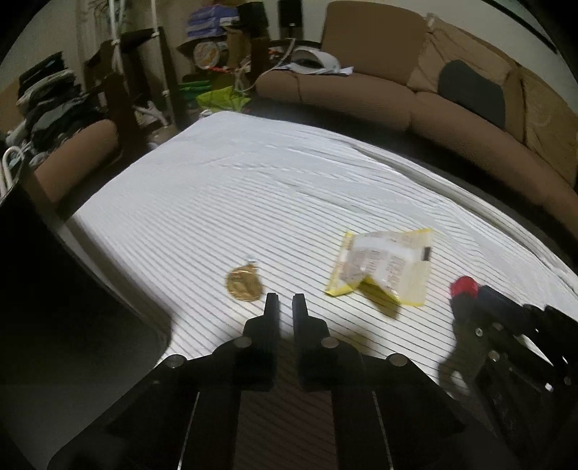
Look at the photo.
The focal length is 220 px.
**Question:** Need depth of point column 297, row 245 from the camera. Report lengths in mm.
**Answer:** 163 millimetres, roughly.

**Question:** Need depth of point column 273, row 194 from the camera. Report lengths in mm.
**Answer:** 200 millimetres, roughly.

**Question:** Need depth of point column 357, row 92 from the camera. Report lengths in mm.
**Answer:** 607 millimetres, roughly.

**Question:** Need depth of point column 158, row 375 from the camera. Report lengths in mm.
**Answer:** 60 millimetres, roughly.

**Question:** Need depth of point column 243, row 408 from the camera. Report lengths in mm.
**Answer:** 93 millimetres, roughly.

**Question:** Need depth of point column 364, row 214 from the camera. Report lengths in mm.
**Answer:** 181 millimetres, roughly.

